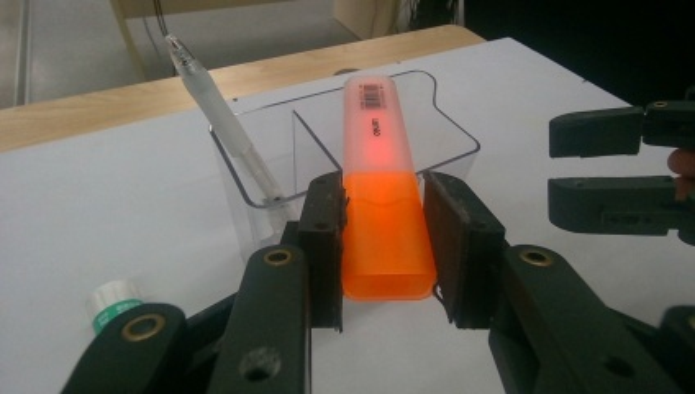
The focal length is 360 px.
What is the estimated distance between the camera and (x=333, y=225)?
7.4cm

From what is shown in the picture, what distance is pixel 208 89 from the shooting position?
0.492ft

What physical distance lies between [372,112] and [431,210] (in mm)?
57

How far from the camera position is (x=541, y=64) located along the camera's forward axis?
457mm

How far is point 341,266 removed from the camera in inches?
3.23

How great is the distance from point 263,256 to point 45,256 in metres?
0.230

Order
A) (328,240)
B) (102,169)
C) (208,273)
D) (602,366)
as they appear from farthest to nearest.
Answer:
(102,169) > (208,273) > (328,240) > (602,366)

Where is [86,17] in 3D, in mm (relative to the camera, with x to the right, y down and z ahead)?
(-1501, -1032, 2025)

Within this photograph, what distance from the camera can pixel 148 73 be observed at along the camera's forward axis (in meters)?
1.590

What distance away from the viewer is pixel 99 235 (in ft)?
0.773

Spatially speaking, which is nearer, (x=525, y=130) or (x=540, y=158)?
(x=540, y=158)

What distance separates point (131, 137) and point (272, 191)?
198 mm

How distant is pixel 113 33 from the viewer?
1914mm

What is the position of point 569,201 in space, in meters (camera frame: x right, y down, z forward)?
(0.089, 0.002, 0.141)

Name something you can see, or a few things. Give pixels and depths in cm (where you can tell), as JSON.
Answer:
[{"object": "white pen", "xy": [217, 115], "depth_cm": 15.5}, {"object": "clear pen holder", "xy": [443, 137]}, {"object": "orange highlighter", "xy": [382, 204], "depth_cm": 9.2}, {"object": "divider", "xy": [317, 143], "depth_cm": 16.7}]

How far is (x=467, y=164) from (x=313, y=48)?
6.245 ft

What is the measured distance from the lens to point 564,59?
1.026 m

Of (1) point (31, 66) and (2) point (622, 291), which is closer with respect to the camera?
(2) point (622, 291)
